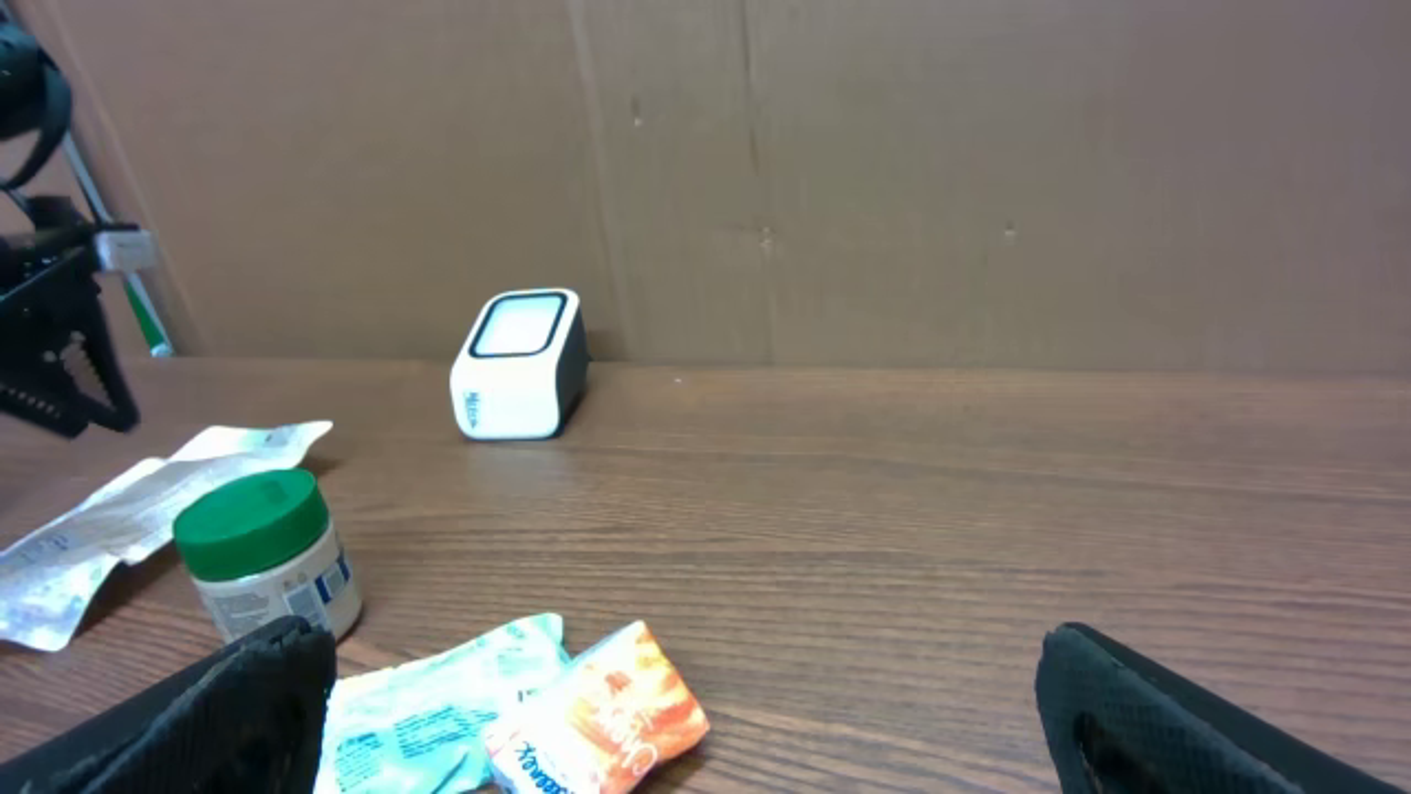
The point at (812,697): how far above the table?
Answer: About 0.0 cm.
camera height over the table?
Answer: About 25.8 cm.
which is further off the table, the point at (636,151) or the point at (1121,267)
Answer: The point at (636,151).
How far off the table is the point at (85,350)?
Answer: About 15.4 cm.
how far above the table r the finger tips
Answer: About 18.7 cm.
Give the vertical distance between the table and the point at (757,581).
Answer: About 0.0 cm.
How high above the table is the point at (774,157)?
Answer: About 18.1 cm.
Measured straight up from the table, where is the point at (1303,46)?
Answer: About 22.3 cm.
